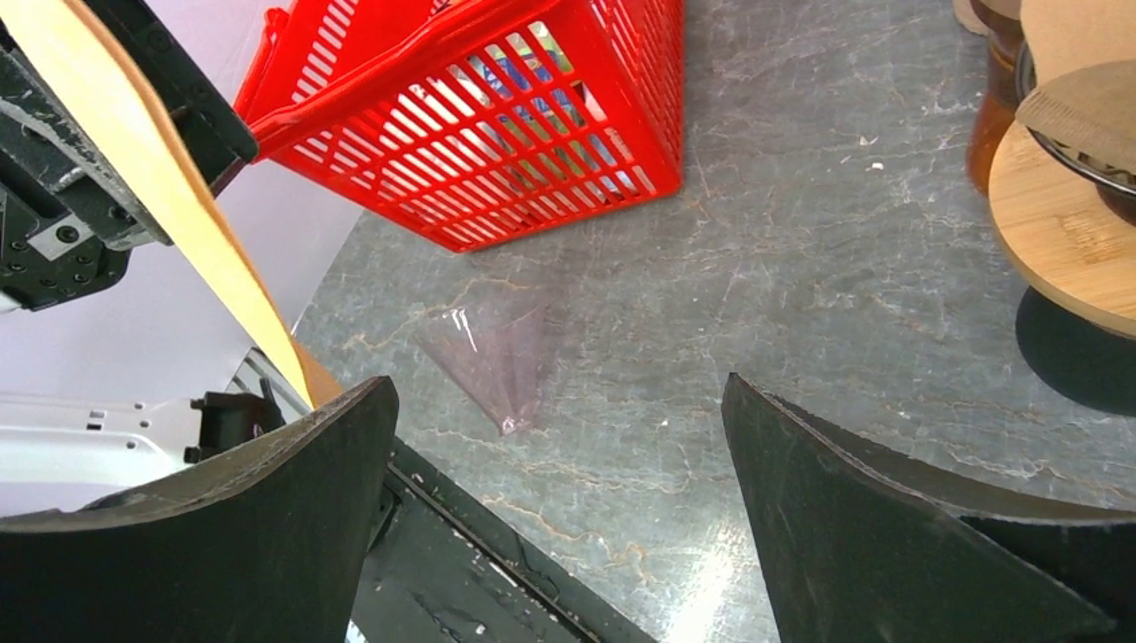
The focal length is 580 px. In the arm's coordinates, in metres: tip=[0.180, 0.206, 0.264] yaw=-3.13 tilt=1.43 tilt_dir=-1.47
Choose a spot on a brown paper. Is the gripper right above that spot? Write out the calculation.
Brown paper: pixel (1079, 107)
Where the gripper would land: (797, 533)
Error right in the image ≈ 0.132 m
Error up in the image ≈ 0.058 m
Image right, in the arm's axes = (cos(yaw), sin(yaw)) = (cos(-3.13), sin(-3.13)) = (-1.000, -0.012)
Image up, in the arm's axes = (-sin(yaw), cos(yaw)) = (0.012, -1.000)
Move = error right × image right + error up × image up = 0.132 × (-1.000, -0.012) + 0.058 × (0.012, -1.000) = (-0.131, -0.060) m
Goal = tip + move = (0.180, 0.206) + (-0.131, -0.060) = (0.049, 0.146) m
Distance to move = √((-0.131)² + (-0.060)²) = 0.144 m
Lined up (within 0.02 m)? 0.144 ≥ 0.02, so no
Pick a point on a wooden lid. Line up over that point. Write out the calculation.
Wooden lid: pixel (1067, 237)
Where the gripper would land: (797, 533)
Error right in the image ≈ 0.138 m
Error up in the image ≈ 0.064 m
Image right, in the arm's axes = (cos(yaw), sin(yaw)) = (cos(-3.13), sin(-3.13)) = (-1.000, -0.012)
Image up, in the arm's axes = (-sin(yaw), cos(yaw)) = (0.012, -1.000)
Move = error right × image right + error up × image up = 0.138 × (-1.000, -0.012) + 0.064 × (0.012, -1.000) = (-0.137, -0.066) m
Goal = tip + move = (0.180, 0.206) + (-0.137, -0.066) = (0.043, 0.140) m
Distance to move = √((-0.137)² + (-0.066)²) = 0.152 m
Lined up already (within 0.02 m)? 0.152 ≥ 0.02, so no
